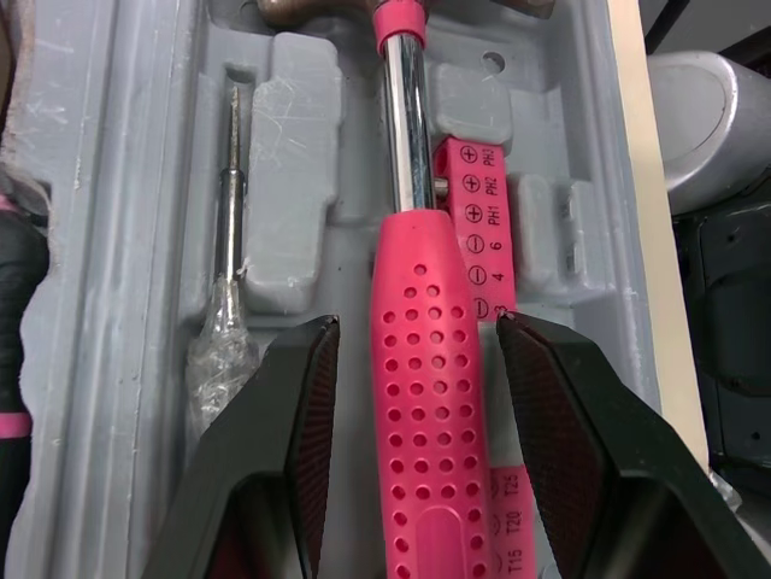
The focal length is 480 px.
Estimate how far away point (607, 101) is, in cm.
12.7
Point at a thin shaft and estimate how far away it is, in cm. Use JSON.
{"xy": [405, 77], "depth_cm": 10.8}
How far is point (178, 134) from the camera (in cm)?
9.6
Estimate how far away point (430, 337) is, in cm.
9.2
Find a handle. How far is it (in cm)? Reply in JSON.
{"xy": [429, 410], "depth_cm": 8.6}
